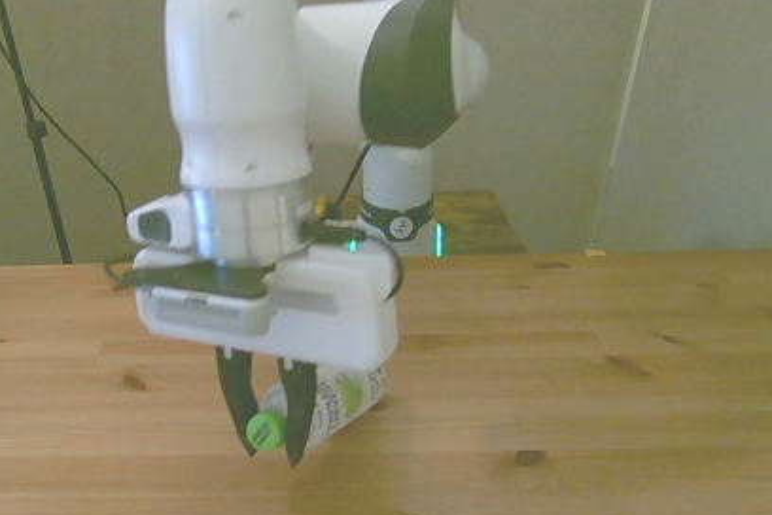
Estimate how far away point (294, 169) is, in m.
0.452
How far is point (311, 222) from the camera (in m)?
0.468
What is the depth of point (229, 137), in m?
0.437
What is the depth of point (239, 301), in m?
0.506
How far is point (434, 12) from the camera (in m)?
0.459
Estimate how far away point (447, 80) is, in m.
0.467
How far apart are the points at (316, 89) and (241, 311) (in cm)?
15.6
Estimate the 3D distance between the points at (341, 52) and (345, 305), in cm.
16.3
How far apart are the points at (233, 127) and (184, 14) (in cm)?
6.8
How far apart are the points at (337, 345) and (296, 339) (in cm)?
3.1
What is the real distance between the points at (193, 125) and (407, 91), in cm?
13.6
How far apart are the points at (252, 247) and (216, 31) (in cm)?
12.6
